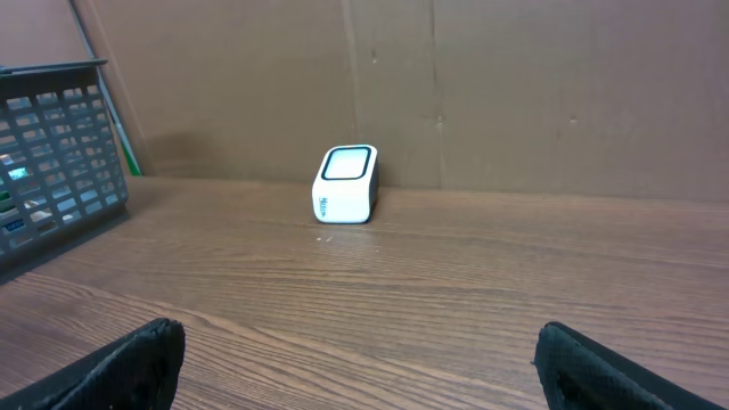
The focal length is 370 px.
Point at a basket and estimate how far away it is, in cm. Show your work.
Location: (62, 178)
Edge pixels: (63, 64), (63, 232)
Size in the image = 232 - 64 = 168 px
Real size ≈ 26.0 cm
Depth = focal length · real size / size in the image = 370 · 26.0 / 168 = 57.3 cm
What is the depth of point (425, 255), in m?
0.462
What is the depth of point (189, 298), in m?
0.442
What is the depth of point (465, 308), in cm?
36.9
